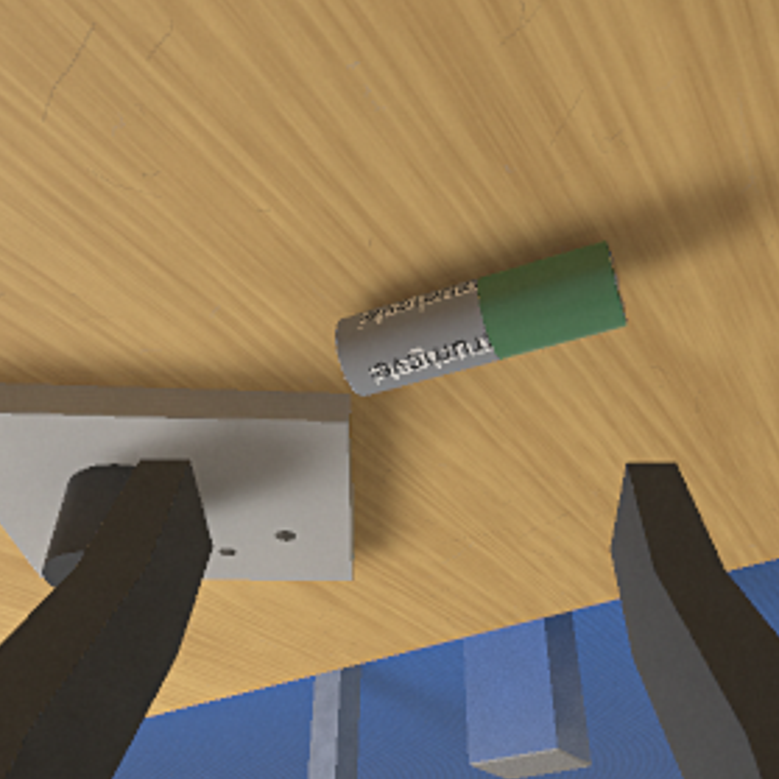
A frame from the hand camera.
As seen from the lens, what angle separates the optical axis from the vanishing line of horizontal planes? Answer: About 39°
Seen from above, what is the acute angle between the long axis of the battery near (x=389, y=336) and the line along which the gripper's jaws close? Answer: About 21°
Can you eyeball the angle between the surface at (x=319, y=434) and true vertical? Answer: About 88°
